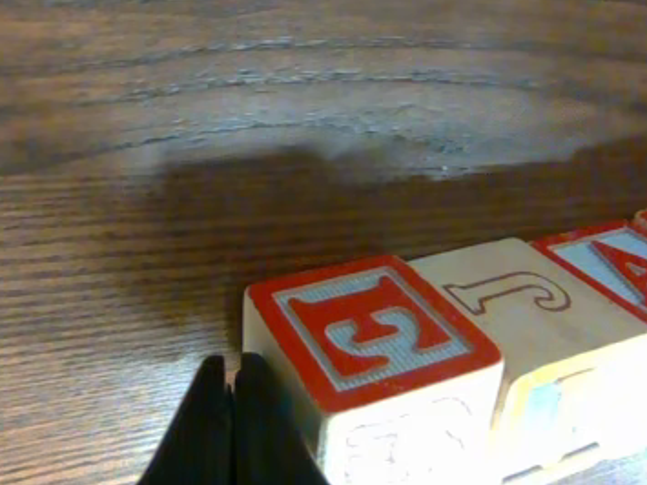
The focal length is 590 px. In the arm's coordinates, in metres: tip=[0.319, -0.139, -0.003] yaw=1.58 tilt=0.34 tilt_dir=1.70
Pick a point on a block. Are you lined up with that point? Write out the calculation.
Block: pixel (379, 358)
Spot straight below the gripper: (215, 348)
Gap right in the picture ≈ 0.018 m
Gap up in the picture ≈ 0.013 m
Picture right, in the arm's axes = (cos(yaw), sin(yaw)) = (cos(1.58), sin(1.58)) = (-0.009, 1.000)
Picture up, in the arm's axes = (-sin(yaw), cos(yaw)) = (-1.000, -0.009)
Move = gap right × picture right + gap up × picture up = 0.018 × (-0.009, 1.000) + 0.013 × (-1.000, -0.009) = (-0.013, 0.018) m
Goal = tip + move = (0.319, -0.139) + (-0.013, 0.018) = (0.306, -0.121) m
Distance to move = √((-0.013)² + 0.018²) = 0.022 m
Lined up (within 0.02 m)? 0.022 ≥ 0.02, so no
